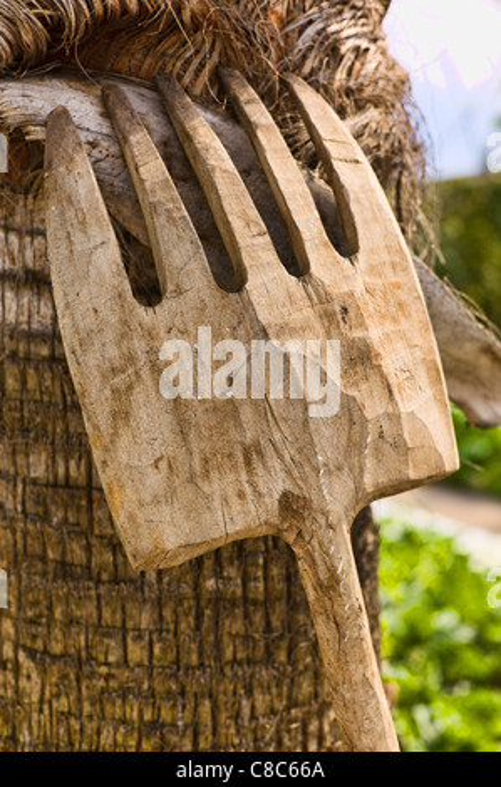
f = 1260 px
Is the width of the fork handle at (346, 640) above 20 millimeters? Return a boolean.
true

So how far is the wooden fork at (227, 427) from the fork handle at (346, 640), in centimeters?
Approximately 16.0 centimeters.

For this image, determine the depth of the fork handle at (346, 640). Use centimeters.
Its depth is about 82.3 centimeters.

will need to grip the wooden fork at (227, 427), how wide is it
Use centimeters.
Somewhere near 23.8 centimeters.

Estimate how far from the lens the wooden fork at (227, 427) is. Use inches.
I'd estimate 32.5 inches.

